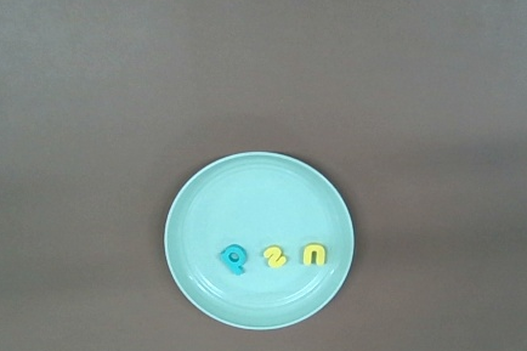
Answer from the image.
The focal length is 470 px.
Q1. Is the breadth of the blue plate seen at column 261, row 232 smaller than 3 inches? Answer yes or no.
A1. no

